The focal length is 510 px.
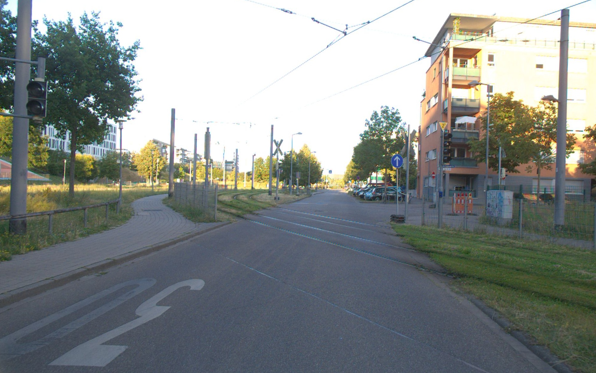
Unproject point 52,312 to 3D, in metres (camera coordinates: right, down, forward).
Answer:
(-2.92, 1.43, 6.14)

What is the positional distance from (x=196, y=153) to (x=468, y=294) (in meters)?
52.3

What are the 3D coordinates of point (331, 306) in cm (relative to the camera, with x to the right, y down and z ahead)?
(42, 145, 651)

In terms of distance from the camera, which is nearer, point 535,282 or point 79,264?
point 535,282

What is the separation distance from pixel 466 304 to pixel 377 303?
1.17 metres

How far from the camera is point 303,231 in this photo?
17.0m

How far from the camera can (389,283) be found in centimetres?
795

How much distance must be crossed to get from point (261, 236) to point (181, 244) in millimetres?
2589

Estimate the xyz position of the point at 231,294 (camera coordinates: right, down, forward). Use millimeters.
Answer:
(-933, 1442, 7211)

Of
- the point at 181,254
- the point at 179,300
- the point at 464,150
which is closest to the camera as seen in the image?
the point at 179,300

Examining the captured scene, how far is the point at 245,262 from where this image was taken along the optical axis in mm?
10146

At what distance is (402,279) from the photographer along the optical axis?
27.8ft

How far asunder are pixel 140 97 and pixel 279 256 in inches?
949

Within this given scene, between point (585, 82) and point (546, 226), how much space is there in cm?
4150

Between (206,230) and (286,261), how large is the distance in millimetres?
6310

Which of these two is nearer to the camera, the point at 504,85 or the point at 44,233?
the point at 44,233

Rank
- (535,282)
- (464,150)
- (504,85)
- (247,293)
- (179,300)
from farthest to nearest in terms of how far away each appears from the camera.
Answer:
(464,150)
(504,85)
(535,282)
(247,293)
(179,300)

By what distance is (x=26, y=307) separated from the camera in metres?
6.37

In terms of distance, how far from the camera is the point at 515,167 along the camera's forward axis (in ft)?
160

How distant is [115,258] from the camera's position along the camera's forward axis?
9.68 m

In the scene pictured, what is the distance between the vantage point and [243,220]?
20.7 metres

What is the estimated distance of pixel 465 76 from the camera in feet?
158

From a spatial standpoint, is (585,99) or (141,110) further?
(585,99)
